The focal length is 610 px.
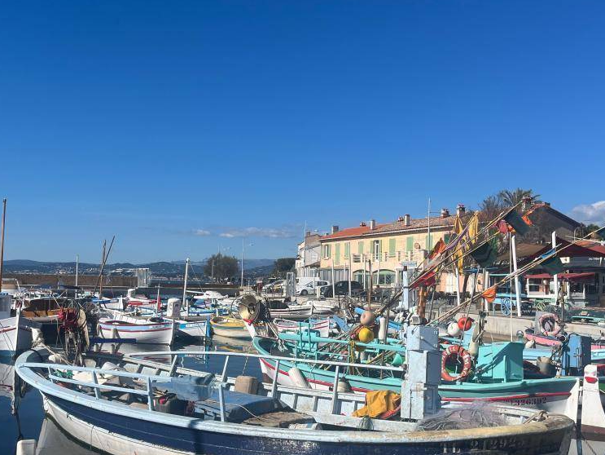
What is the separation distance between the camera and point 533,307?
1367 inches

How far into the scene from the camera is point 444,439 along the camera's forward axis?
8.27 meters

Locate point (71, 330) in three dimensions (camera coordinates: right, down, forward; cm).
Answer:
(-692, 309, 1821)

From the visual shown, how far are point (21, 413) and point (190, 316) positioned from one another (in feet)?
70.3

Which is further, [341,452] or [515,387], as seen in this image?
[515,387]

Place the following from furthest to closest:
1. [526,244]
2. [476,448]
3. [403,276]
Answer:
[526,244]
[403,276]
[476,448]

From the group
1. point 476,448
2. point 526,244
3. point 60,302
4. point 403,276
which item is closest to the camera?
point 476,448

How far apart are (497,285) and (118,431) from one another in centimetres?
948

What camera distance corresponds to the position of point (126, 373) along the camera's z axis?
10.5 meters

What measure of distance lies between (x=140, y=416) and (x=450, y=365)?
7514mm

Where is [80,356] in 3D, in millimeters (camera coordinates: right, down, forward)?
(-5479, 3188, 14998)

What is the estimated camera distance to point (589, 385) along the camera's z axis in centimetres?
1374

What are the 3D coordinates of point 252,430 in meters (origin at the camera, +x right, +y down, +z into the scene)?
(-0.75, 3.09, 9.22)

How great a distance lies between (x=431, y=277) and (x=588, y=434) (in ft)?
18.7

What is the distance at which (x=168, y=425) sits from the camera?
9946 mm

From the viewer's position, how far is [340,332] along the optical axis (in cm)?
1910

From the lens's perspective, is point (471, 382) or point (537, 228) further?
point (537, 228)

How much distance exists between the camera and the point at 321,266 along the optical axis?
66.6 meters

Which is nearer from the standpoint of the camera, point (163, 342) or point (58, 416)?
point (58, 416)

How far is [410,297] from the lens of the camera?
22.8 m

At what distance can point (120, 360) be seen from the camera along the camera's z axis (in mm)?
14894

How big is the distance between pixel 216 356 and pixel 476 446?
73.2ft

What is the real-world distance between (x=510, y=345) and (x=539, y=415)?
513 centimetres
